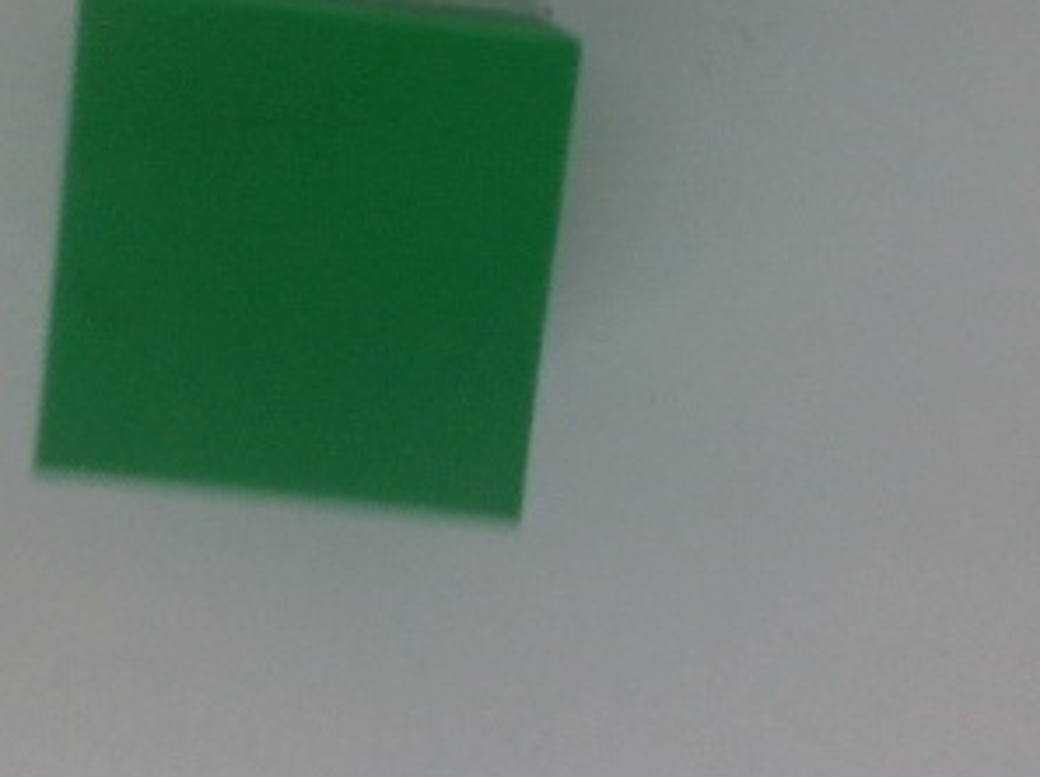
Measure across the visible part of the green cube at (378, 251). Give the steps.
Actual size: about 4.9 cm
Edge pixels: (62, 215), (552, 271)
Apparent size = sqrt((552 - 62)^2 + (271 - 215)^2) = 493 px
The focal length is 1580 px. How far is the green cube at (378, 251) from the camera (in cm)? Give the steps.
Distance = focal length * actual size / apparent size = 1580 * 4.9 / 493 = 15.7 cm
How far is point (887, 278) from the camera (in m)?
0.211
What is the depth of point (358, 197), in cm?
15.5
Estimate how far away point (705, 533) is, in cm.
21.5
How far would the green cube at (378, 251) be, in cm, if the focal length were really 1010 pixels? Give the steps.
Distance = focal length * actual size / apparent size = 1010 * 4.9 / 493 = 10.0 cm
